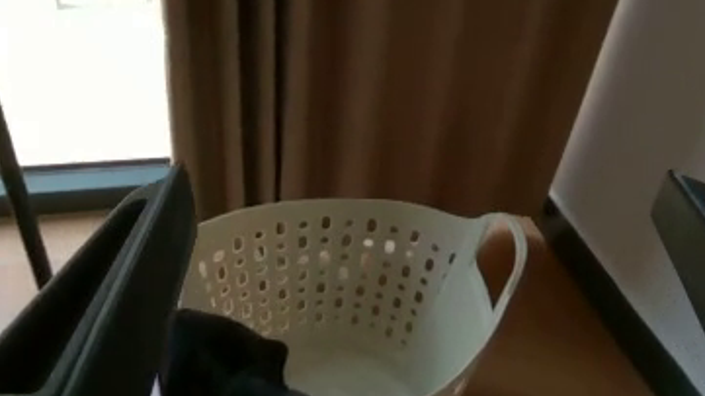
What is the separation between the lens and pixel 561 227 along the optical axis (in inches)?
50.60

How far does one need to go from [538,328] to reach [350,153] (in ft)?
1.531

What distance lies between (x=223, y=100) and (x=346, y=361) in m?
0.468

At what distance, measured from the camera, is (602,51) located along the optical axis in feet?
3.700

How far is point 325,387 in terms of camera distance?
3.202 ft

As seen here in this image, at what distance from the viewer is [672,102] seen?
0.975 m

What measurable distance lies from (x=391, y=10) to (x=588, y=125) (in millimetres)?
441

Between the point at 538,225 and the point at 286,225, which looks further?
the point at 538,225

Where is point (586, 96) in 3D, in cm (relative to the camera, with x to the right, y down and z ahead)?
(44.6, -19.2, 118.8)

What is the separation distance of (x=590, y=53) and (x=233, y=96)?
647 millimetres

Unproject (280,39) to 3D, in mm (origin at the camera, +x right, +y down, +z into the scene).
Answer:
(-114, -253, 1029)

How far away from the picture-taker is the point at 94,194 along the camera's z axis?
1.301 metres

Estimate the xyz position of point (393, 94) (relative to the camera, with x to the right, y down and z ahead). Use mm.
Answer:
(76, -186, 1149)

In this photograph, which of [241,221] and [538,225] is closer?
[241,221]

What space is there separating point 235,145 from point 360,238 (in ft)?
0.905

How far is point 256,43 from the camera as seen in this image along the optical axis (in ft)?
3.276

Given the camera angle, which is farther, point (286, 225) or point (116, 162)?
point (116, 162)

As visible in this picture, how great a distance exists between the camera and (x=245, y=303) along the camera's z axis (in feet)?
3.205

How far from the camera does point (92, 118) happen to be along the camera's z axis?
133.7cm

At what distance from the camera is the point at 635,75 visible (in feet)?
3.421

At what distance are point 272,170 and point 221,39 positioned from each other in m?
0.250
